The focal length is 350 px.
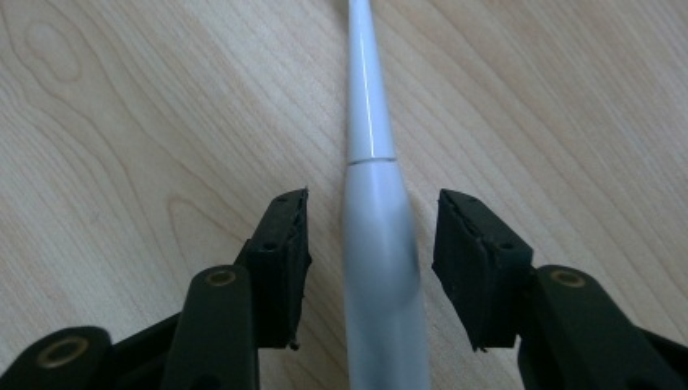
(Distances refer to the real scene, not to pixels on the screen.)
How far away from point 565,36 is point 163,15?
14.7cm

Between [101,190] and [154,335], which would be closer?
[154,335]

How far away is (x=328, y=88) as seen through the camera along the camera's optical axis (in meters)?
0.12

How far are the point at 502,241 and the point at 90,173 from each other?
13.1cm

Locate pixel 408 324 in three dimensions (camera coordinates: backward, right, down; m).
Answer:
(-0.091, 0.017, 0.033)

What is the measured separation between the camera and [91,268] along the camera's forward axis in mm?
120

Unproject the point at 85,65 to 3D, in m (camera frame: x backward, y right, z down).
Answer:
(-0.123, -0.091, -0.046)

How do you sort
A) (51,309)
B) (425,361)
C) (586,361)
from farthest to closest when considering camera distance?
(51,309) > (425,361) > (586,361)

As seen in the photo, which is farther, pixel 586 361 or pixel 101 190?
pixel 101 190

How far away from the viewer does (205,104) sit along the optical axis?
124mm

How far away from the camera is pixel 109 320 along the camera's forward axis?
0.12 meters

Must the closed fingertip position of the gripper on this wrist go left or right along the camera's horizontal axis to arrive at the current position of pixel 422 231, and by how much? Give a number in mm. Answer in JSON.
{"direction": "right", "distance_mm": 20}

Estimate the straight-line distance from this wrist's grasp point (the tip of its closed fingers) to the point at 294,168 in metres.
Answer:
0.03

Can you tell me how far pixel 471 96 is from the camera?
0.13 m

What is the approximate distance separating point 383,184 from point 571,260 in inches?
3.35

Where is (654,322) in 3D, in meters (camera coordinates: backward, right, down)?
(-0.127, 0.113, 0.046)

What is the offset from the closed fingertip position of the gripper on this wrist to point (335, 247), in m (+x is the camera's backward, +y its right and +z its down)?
(-0.012, -0.012, 0.010)

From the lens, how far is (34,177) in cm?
12.1

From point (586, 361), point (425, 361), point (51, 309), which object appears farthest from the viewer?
point (51, 309)

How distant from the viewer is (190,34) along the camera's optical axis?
12.4cm

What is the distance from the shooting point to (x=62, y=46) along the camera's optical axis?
123 mm

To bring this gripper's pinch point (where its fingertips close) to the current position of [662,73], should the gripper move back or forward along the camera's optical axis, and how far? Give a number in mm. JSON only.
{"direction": "forward", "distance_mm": 18}

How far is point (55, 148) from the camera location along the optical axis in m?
0.12

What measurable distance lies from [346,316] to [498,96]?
94 millimetres

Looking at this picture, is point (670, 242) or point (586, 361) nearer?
point (586, 361)

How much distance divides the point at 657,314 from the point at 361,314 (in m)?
0.12
